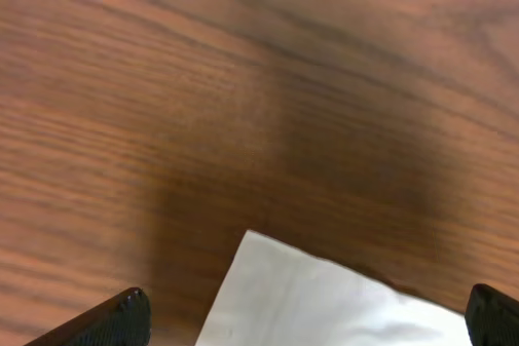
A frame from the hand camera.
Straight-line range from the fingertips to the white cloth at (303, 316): 2 in.
